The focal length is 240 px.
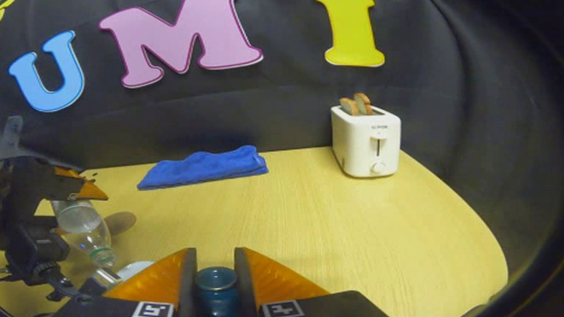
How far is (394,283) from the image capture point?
259 millimetres

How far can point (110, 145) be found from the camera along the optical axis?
62.7 centimetres

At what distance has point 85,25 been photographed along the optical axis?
1.274 feet

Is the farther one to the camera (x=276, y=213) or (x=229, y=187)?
(x=229, y=187)

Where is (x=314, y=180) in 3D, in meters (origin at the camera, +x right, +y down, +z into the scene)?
(0.080, 0.058, 0.554)

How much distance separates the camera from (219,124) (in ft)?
2.09

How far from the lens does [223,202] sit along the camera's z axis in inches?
19.87

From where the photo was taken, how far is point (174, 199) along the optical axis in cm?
52.7

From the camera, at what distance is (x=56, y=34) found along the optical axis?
36.3 centimetres

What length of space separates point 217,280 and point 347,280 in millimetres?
256

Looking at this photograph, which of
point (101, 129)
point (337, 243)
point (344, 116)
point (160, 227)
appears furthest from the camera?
point (101, 129)

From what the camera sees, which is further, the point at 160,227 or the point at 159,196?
the point at 159,196

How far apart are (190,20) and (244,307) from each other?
63.5 centimetres

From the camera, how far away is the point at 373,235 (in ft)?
1.19

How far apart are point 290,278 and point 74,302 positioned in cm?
9.8

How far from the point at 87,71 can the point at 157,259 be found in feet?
2.10

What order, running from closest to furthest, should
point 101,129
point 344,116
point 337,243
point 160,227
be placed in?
point 337,243
point 160,227
point 344,116
point 101,129

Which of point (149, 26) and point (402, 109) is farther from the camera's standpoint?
point (402, 109)

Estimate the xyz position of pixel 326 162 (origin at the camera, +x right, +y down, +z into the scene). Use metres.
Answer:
(0.124, 0.010, 0.635)

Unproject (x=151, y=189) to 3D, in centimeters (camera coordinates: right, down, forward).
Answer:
(-36.3, 10.1, 57.3)

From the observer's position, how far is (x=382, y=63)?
1.845 feet

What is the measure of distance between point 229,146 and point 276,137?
14.4cm

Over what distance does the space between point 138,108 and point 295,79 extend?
1.506 ft
